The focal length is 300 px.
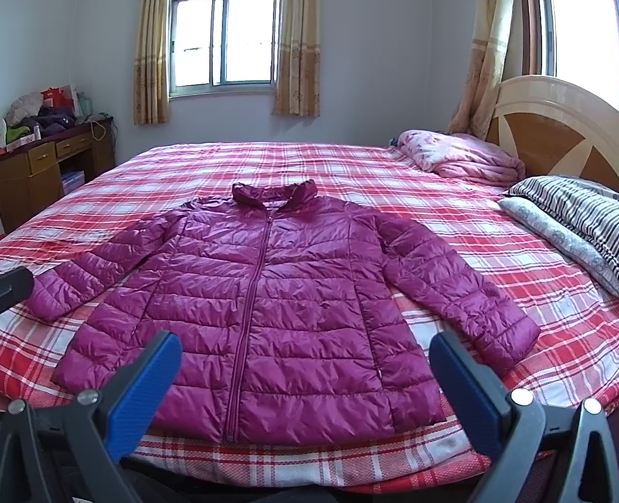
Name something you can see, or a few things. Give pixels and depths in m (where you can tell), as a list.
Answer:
- brown wooden desk (39, 169)
- magenta puffer jacket (273, 306): 0.375 m
- striped pillow (604, 218)
- rounded wooden headboard (570, 130)

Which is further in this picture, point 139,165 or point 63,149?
point 63,149

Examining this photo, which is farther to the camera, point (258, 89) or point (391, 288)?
point (258, 89)

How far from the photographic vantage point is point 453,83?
5.743 ft

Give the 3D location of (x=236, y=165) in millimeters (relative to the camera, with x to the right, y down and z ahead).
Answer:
(-272, -321, 1067)

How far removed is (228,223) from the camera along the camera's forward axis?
0.586 meters

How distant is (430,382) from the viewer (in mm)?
286

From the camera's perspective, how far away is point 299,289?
1.342 ft

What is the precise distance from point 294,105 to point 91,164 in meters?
1.749

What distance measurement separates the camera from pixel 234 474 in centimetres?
22.5

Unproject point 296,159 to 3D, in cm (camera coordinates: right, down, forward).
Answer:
(-5.3, -38.2, 121.1)

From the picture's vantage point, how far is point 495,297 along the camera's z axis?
0.404m

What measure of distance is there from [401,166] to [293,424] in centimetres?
113.4

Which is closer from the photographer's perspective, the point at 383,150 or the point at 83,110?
the point at 383,150

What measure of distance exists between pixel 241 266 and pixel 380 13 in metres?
2.497

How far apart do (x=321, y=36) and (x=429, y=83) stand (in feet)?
3.216

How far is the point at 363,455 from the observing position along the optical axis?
0.817 ft

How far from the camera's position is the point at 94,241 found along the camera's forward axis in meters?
0.539
